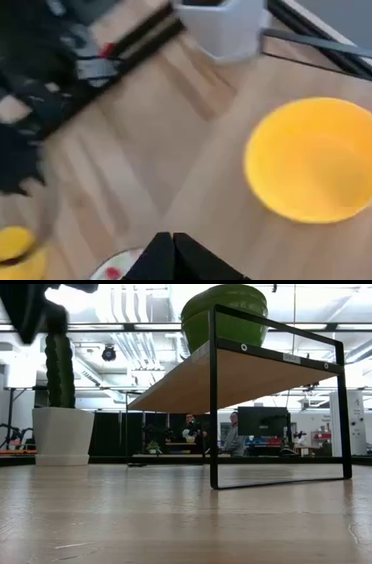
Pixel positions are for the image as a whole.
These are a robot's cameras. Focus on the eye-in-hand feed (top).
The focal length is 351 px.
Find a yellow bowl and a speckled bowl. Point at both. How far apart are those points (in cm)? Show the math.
Yellow bowl: pixel (321, 159), depth ≈ 33.0 cm
Speckled bowl: pixel (107, 278), depth ≈ 32.1 cm
Gap in the image plane ≈ 22.9 cm
Depth gap = 33.0 - 32.1 = 0.9 cm
Distance = √(gap in the image plane² + depth gap²) = √(22.9² + 0.9²) = 22.9 cm
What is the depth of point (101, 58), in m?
0.695
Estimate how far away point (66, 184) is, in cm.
66.3
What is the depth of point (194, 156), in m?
0.576
